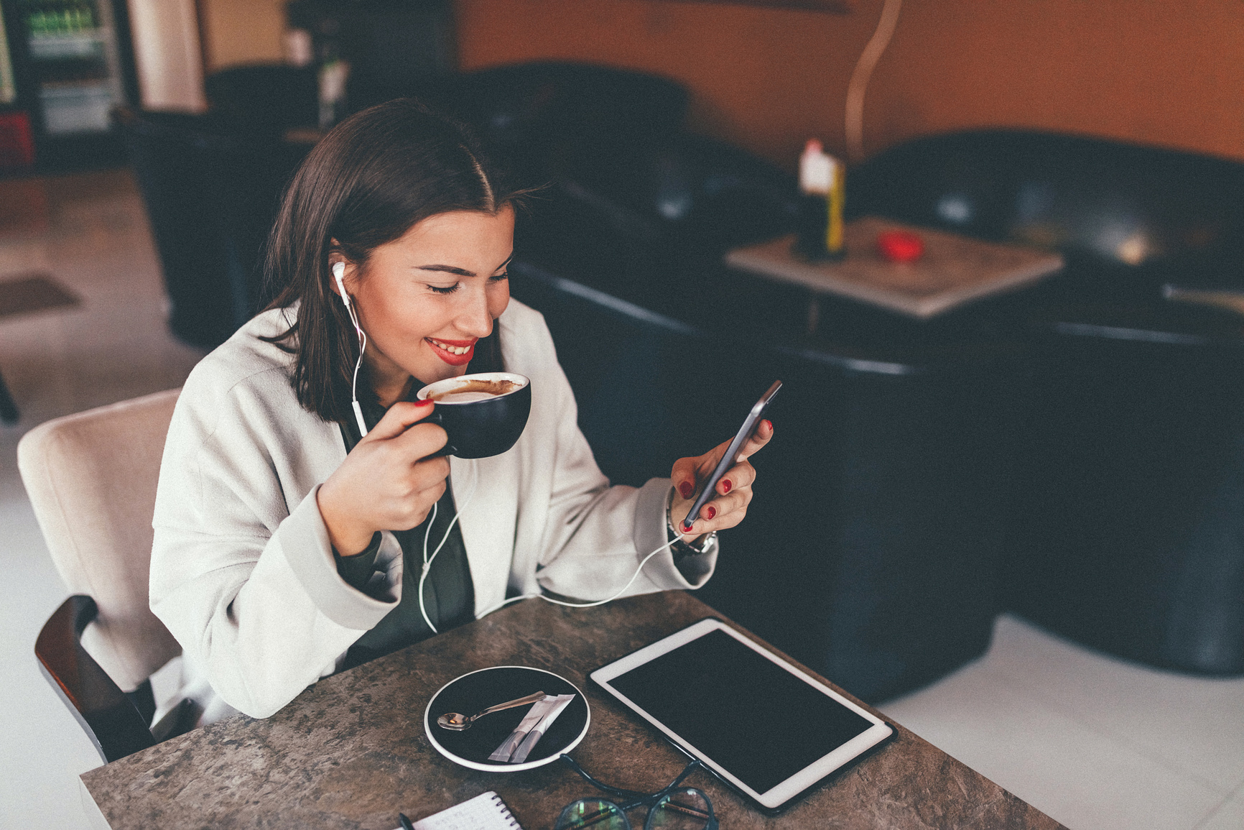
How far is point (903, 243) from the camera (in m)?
2.615
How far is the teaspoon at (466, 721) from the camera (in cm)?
87.0
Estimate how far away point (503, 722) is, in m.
0.879
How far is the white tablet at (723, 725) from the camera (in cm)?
90.8
